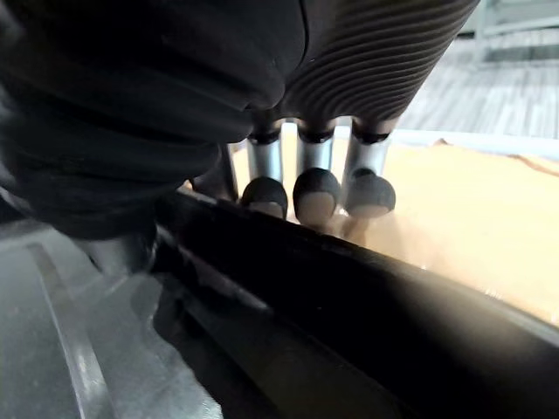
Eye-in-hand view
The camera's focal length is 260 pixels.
The point at x=408, y=313 is at a depth of 63 millimeters.
The point at x=141, y=196 is at a depth of 66 millimeters.
The point at x=137, y=233 is at a depth of 81 millimeters.
The point at x=112, y=165 is at a depth of 54 millimeters.
The point at x=352, y=209 is at a depth of 114 millimeters.
The point at x=119, y=223 is at a depth of 73 millimeters.
From where the picture was taken, the point at x=285, y=79 is about 63 millimeters away.
The straight-line distance between the point at x=408, y=313 and the point at x=285, y=79 is 63 millimeters.
